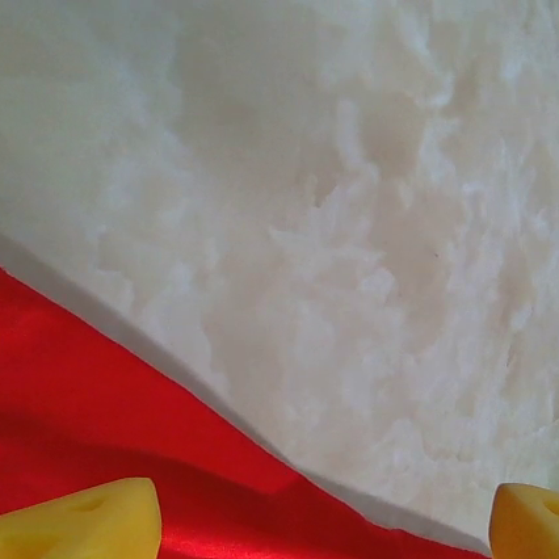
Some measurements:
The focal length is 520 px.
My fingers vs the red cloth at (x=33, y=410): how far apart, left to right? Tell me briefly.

Measured left/right from the fingertips, the red cloth at (x=33, y=410) sits 2.9 inches to the left.

